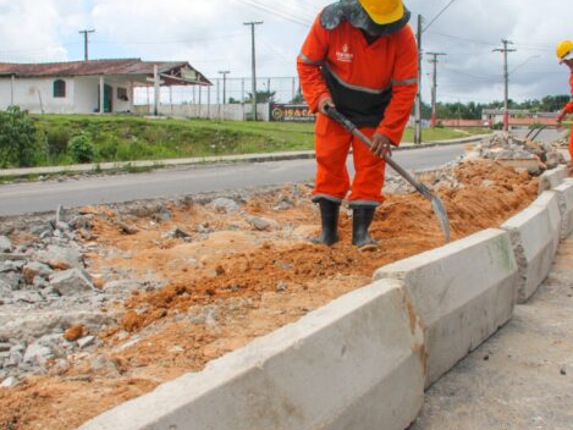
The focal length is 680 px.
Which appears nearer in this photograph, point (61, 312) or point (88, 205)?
point (61, 312)

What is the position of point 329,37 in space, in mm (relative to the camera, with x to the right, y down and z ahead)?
(308, -1273, 4892)

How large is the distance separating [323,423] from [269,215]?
6269 millimetres

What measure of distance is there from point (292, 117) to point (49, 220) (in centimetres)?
4039

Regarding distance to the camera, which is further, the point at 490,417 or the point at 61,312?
the point at 61,312

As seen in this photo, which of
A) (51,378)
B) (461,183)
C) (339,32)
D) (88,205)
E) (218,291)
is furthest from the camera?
(461,183)

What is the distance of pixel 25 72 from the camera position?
39.7 m

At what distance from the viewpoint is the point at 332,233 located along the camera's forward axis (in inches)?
215

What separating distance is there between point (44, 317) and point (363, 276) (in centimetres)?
192

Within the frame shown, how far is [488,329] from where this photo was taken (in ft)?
12.5

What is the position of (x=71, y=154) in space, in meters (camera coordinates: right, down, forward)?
(-5.36, -1.51, 17.18)

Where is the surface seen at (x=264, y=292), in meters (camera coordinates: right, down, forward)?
(-0.13, 0.46, 3.99)

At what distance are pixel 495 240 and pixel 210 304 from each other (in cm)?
172

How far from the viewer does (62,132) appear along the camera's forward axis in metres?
22.8

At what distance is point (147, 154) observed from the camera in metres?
20.6

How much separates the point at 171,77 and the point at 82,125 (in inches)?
542

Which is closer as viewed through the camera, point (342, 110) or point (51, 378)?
point (51, 378)

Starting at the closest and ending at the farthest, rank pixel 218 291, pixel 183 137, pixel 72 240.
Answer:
pixel 218 291
pixel 72 240
pixel 183 137

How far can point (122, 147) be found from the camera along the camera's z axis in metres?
21.4

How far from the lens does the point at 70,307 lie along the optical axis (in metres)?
4.47

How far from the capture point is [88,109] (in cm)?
3977

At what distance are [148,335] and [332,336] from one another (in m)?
1.52

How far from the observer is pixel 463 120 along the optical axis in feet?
259
